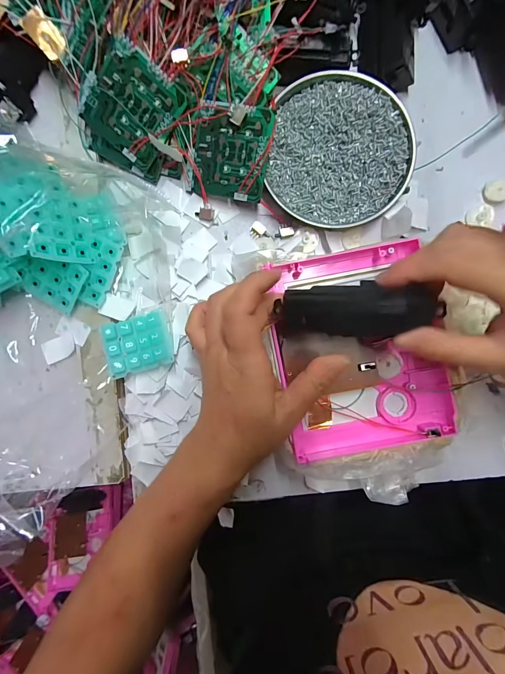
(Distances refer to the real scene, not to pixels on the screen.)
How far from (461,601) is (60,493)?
0.302 m

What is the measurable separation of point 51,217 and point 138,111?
117 mm

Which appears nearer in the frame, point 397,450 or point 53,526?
point 397,450

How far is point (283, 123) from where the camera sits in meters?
0.292

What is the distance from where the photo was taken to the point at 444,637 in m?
0.181

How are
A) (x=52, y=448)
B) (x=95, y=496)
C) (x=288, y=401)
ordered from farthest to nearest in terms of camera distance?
(x=95, y=496)
(x=52, y=448)
(x=288, y=401)

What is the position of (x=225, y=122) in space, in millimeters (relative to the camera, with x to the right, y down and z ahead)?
(-23, -184, 277)

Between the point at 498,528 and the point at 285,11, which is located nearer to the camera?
the point at 285,11

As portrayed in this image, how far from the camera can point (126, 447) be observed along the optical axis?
0.303 metres

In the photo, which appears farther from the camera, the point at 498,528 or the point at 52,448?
the point at 498,528

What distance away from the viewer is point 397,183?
291 mm

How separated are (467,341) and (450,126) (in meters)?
0.237

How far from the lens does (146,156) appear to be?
0.291 m

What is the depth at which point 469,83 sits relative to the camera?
1.008 ft

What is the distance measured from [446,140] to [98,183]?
325 millimetres

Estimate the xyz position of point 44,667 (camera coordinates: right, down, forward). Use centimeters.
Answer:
(-14.6, 23.1, 22.7)

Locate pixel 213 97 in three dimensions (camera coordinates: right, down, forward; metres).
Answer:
(-0.033, -0.202, 0.275)

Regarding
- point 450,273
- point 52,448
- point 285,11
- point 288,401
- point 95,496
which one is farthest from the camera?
point 95,496

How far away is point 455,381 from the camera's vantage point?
0.264 m

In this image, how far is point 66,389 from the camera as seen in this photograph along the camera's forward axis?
29.7cm

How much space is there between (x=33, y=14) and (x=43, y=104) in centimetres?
6.4

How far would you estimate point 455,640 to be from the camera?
17.8 centimetres

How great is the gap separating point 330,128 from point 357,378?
0.742 feet
